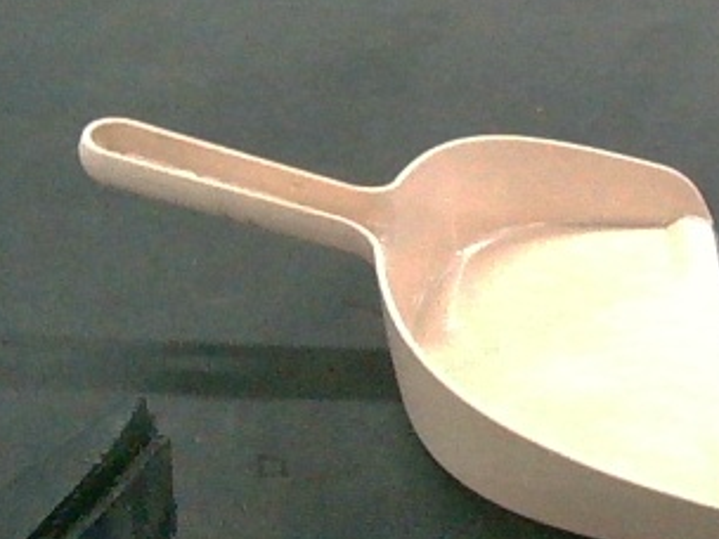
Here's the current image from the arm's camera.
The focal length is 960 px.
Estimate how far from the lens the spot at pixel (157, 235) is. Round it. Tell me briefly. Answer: Roughly 0.51 meters from the viewpoint.
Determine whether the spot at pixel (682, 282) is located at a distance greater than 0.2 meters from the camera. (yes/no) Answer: Yes
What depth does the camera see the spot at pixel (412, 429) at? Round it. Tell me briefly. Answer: I'd estimate 0.39 meters.
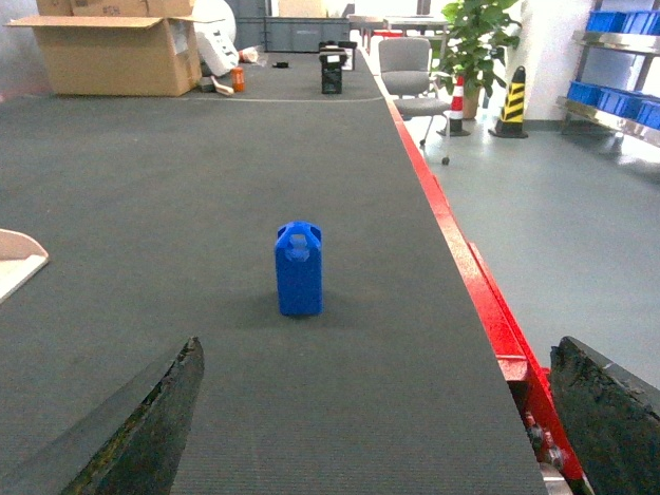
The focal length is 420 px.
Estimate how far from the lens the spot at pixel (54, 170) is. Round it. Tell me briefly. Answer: Roughly 0.86 meters from the viewpoint.
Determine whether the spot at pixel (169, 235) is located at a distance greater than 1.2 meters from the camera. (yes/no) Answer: No
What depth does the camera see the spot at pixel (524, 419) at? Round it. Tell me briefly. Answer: I'd estimate 0.36 meters.
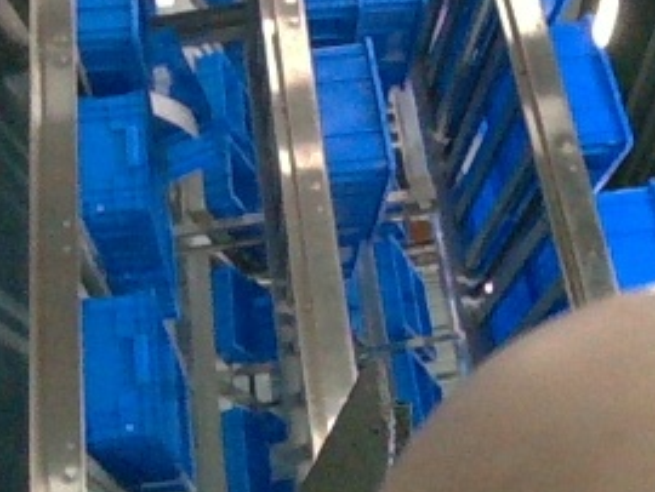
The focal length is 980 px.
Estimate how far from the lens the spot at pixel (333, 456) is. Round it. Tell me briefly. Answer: Roughly 0.10 meters from the viewpoint.
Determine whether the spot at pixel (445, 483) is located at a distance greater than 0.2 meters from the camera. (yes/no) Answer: No
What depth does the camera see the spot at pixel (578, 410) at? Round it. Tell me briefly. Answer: I'd estimate 0.08 meters.
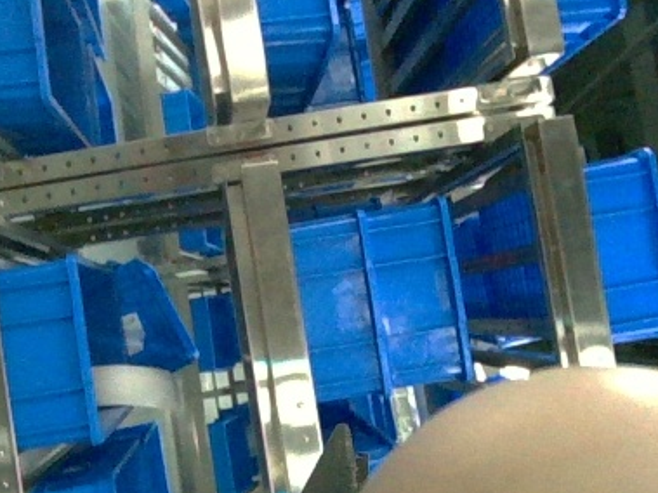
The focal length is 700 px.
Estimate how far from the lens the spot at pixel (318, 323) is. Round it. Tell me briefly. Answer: Roughly 1.32 meters from the viewpoint.
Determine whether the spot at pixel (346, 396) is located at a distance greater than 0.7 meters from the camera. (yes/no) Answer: Yes
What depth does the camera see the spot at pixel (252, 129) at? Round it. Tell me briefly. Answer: I'd estimate 1.41 meters.
